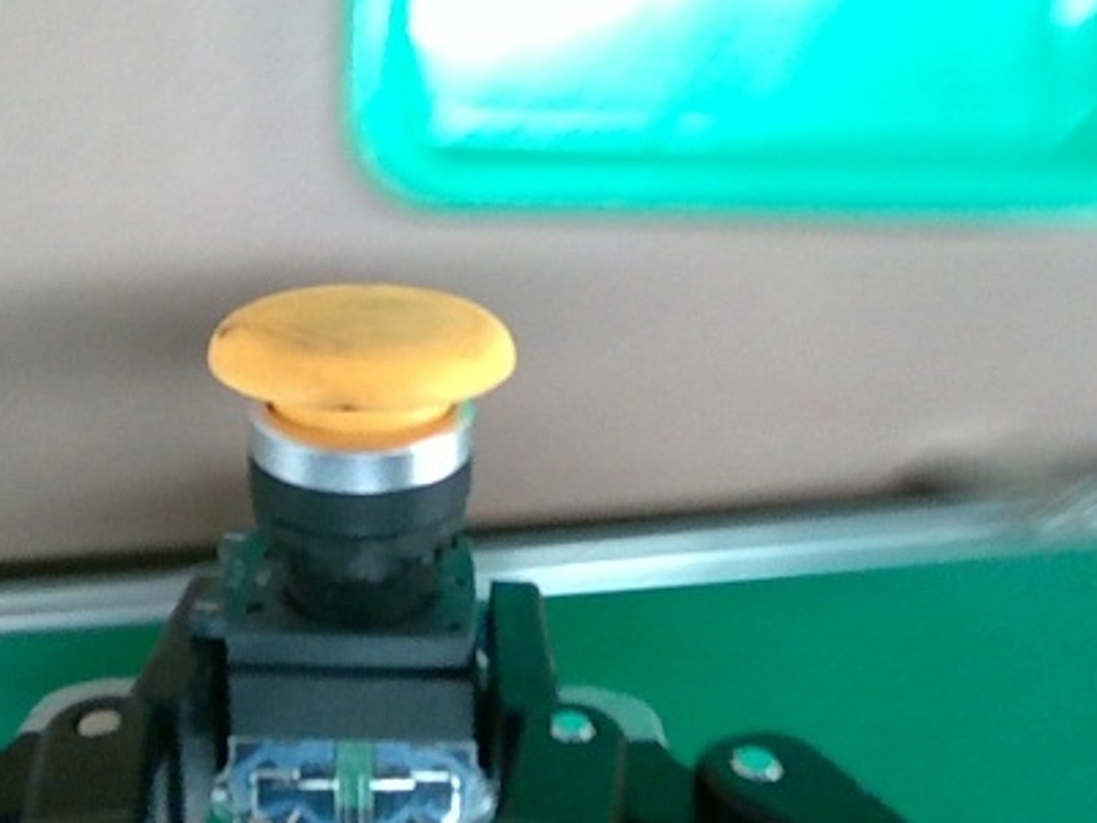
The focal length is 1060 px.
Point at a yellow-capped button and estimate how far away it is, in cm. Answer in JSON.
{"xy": [357, 365], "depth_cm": 13.4}
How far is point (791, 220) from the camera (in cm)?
33.2
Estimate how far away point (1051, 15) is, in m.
0.331
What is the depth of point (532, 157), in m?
0.312
